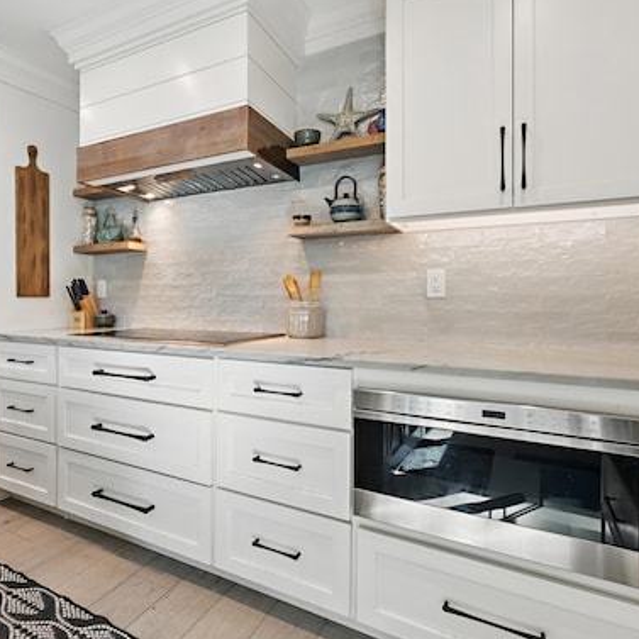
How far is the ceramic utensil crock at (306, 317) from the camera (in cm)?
217.0
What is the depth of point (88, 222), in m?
2.99
